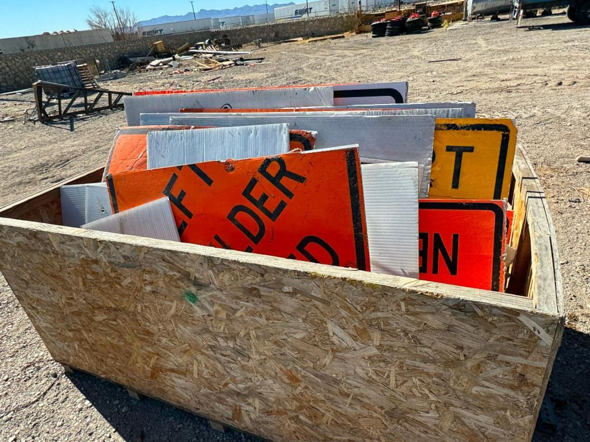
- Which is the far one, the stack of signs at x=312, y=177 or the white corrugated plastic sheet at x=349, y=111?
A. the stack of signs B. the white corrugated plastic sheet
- B
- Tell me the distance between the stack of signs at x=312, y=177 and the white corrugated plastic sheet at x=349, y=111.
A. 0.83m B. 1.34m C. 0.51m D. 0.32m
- C
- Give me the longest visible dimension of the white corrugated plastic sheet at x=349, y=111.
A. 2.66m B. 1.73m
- B
